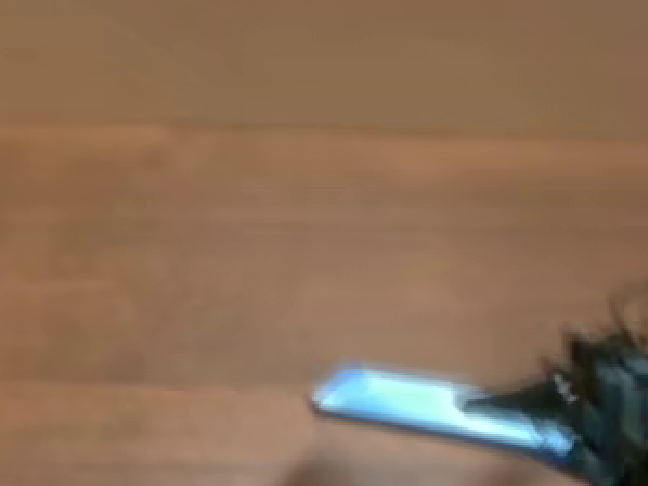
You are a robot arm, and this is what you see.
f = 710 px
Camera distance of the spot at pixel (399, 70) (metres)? 0.851 m from the camera.
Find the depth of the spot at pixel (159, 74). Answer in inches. 32.5 in, roughly.
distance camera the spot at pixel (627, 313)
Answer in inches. It's roughly 30.1 in from the lens.
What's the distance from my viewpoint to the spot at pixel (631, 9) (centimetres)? About 82.1 cm from the camera.
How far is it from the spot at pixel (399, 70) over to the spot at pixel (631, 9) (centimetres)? The distance is about 26.1 cm.
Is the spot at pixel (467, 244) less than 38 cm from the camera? no
